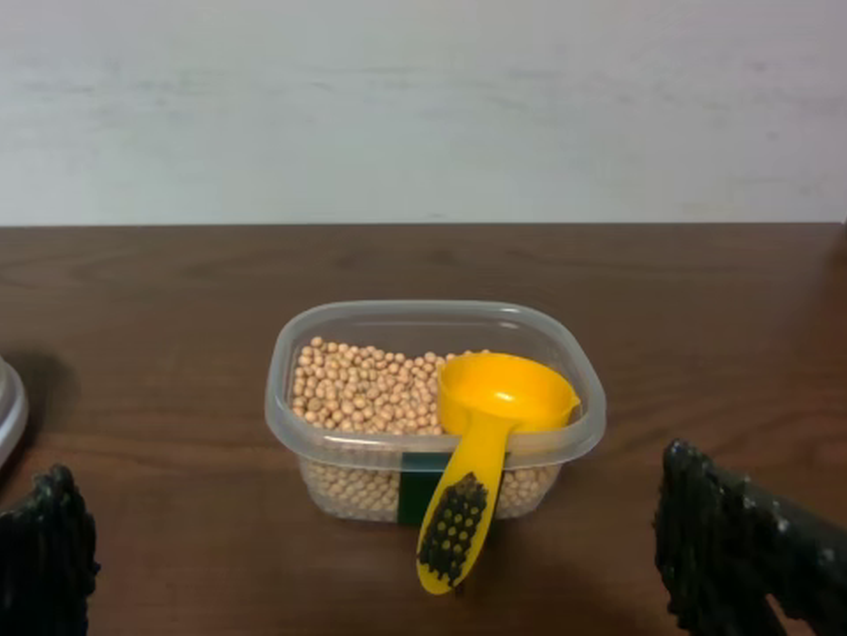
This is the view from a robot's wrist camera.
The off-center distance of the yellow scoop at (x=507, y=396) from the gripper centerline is 7.6cm to the right.
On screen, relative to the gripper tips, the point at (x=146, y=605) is lower.
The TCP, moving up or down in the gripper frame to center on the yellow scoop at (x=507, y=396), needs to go 9.1cm down.
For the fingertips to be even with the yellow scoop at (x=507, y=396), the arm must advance 18.2cm.
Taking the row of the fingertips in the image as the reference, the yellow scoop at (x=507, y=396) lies above it.
